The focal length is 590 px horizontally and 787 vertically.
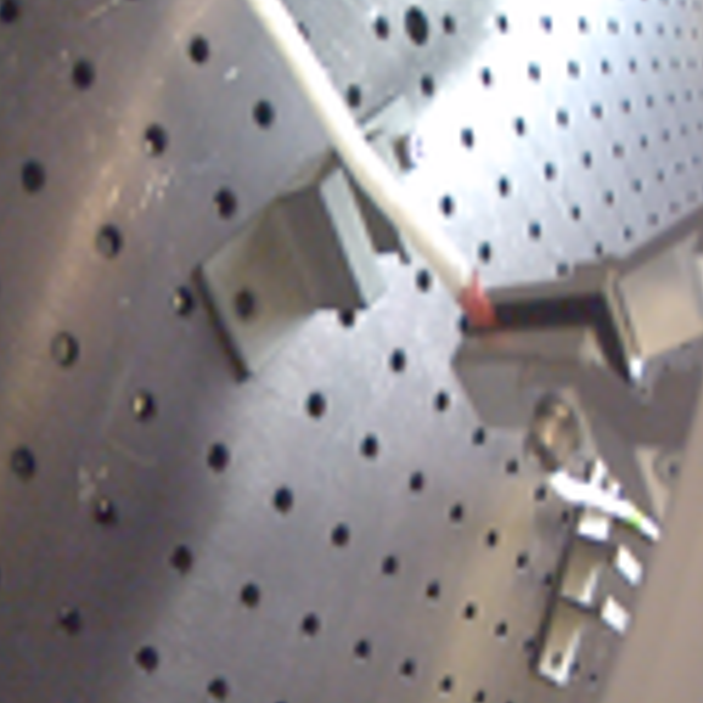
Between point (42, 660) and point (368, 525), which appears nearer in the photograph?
point (42, 660)

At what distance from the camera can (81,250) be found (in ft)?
0.46

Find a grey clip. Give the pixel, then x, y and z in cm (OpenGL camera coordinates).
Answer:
(284,272), at (-2.0, 1.7, -17.3)

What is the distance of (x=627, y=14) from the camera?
11.95 inches

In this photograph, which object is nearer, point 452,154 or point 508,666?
point 452,154

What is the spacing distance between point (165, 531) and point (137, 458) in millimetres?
18

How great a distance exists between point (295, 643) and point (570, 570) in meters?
0.15

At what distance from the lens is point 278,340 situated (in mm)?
172

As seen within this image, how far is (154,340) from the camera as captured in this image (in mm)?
154

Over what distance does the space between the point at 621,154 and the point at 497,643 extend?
20.6cm

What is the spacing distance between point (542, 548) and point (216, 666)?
161mm

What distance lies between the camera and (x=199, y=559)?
0.535ft

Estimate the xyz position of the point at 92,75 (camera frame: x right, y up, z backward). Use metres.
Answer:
(-0.069, 0.056, -0.142)

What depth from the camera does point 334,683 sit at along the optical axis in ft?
0.63

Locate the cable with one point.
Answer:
[357, 143]

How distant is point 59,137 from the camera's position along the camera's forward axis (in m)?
0.14

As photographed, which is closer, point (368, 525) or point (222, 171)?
point (222, 171)

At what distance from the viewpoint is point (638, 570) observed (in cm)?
26.4

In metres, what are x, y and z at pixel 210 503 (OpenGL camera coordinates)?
(-0.040, -0.033, -0.165)
